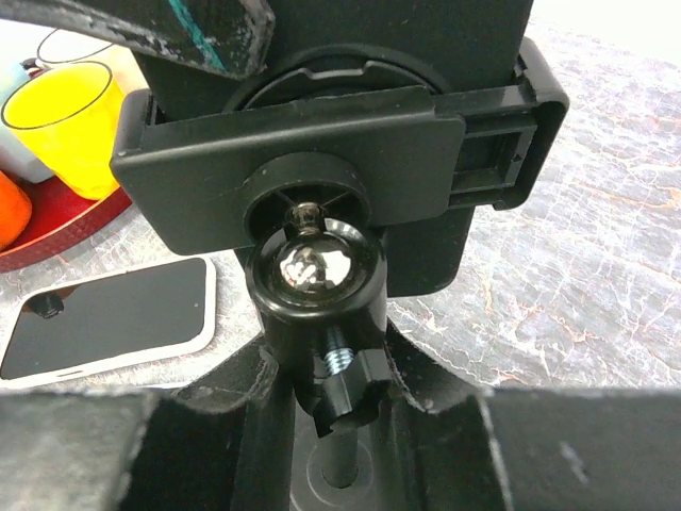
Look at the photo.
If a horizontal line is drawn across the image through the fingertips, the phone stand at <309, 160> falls above it.
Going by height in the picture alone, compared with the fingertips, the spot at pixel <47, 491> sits lower.
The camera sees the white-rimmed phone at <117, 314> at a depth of 28.9 cm.
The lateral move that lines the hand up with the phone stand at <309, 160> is 0.4 cm to the left.
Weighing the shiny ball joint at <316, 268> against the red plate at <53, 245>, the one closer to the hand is the shiny ball joint.
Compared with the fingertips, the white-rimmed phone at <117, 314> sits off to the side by 15.2 cm to the left.
